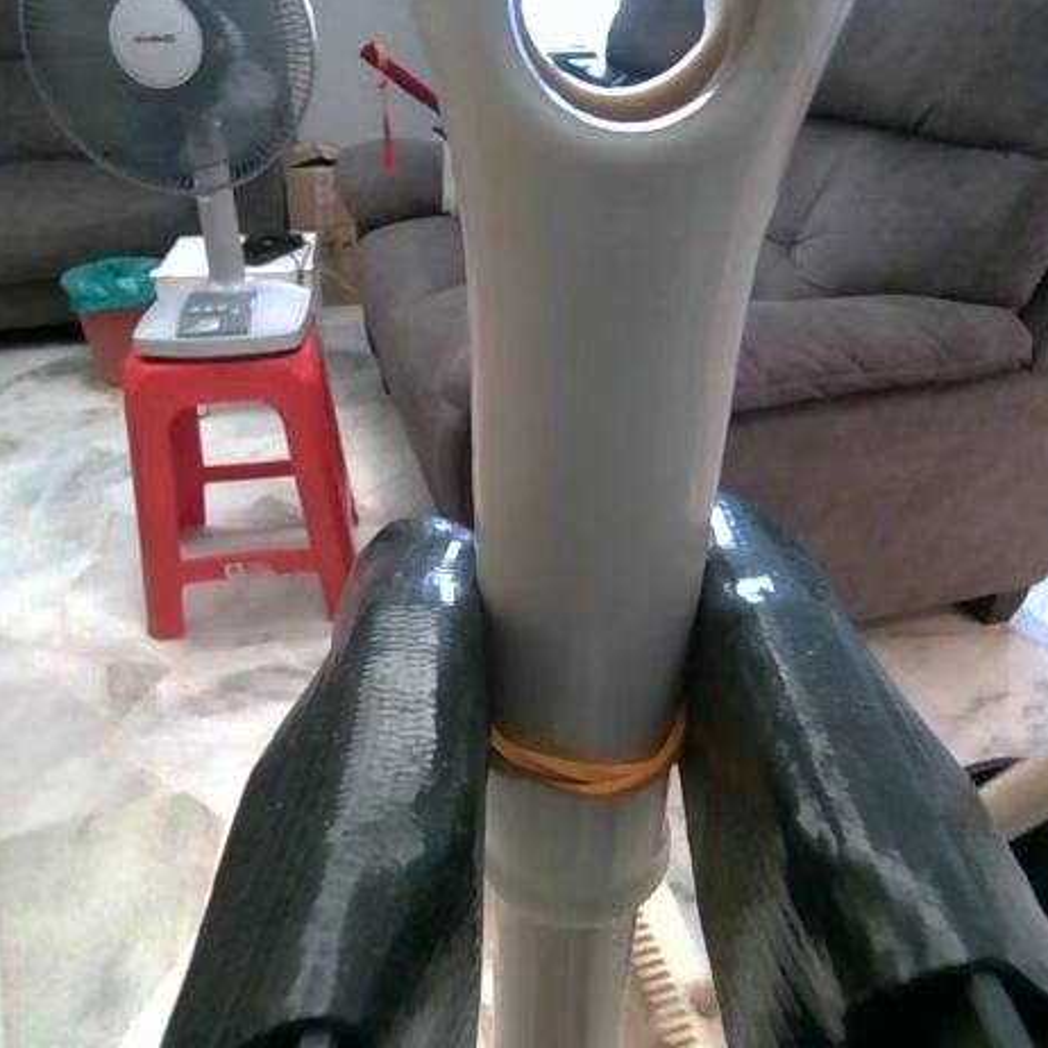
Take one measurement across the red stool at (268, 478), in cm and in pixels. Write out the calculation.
Real size ≈ 28.1 cm
Edge pixels: (137, 499), (343, 467)
Size in pixels = √((343 − 137)² + (499 − 467)²) = 208 px
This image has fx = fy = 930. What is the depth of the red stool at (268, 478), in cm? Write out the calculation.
Depth = focal length × real size / size in pixels = 930 × 28.1 / 208 = 125.6 cm
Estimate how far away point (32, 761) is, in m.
1.15
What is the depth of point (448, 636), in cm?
7.2
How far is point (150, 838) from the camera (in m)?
1.05
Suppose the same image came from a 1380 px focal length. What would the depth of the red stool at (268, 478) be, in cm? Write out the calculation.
Depth = focal length × real size / size in pixels = 1380 × 28.1 / 208 = 186.4 cm
